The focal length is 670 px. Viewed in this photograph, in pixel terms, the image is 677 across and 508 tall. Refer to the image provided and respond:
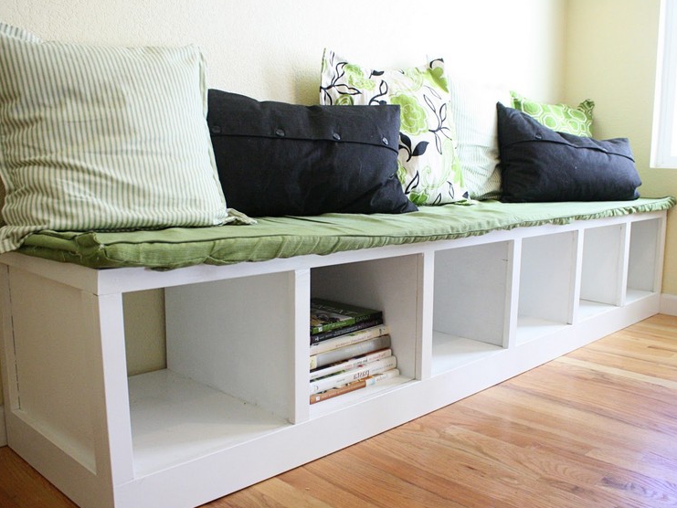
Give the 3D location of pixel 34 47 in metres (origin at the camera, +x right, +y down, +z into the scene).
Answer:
(-0.57, -0.39, 1.26)

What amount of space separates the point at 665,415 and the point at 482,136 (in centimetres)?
114

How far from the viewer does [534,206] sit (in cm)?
217

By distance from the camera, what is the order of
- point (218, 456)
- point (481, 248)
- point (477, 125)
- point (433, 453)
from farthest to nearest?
point (477, 125)
point (481, 248)
point (433, 453)
point (218, 456)

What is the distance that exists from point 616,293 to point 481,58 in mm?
1046

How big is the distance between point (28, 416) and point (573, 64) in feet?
8.77

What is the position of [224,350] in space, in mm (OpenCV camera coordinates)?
(-251, 212, 1475)

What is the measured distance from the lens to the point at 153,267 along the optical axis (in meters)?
1.07

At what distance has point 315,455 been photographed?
1.37 m

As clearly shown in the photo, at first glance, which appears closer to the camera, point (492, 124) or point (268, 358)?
point (268, 358)

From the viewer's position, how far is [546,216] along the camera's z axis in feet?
6.26

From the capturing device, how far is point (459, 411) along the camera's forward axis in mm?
1654

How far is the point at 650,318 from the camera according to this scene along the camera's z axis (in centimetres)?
270

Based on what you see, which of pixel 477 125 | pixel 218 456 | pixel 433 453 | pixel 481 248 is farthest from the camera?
pixel 477 125

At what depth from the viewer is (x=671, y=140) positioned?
2.86 m

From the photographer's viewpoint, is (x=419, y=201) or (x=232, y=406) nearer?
(x=232, y=406)

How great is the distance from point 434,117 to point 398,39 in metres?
0.37

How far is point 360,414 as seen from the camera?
57.4 inches

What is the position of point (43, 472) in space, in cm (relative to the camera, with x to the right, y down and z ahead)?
(-57, 42, 131)

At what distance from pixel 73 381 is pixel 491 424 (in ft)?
3.05

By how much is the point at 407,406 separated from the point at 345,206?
1.70 ft

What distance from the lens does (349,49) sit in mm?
2123
